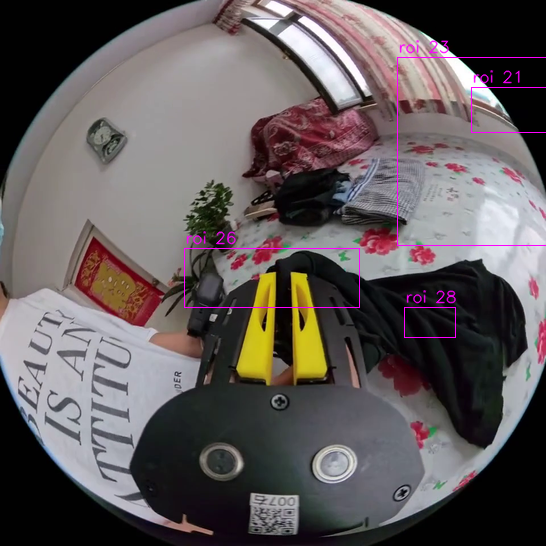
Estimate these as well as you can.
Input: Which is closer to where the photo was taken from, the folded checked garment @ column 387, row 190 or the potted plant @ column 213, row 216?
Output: The folded checked garment.
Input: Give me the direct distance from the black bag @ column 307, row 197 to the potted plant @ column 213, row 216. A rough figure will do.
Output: That's roughly 646 mm.
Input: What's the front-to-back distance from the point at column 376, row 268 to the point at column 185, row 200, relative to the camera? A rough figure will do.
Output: 762 mm more distance.
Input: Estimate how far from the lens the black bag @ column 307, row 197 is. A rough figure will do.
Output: Roughly 676 mm from the viewpoint.
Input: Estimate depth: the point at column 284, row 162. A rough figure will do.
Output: Maybe 1068 mm.
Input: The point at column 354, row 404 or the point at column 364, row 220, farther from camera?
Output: The point at column 364, row 220 is further away.
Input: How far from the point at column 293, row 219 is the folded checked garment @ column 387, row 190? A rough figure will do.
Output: Best guess: 480 mm.
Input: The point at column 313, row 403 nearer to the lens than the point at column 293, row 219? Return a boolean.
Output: true
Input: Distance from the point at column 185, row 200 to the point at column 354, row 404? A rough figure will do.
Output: About 1598 mm apart.
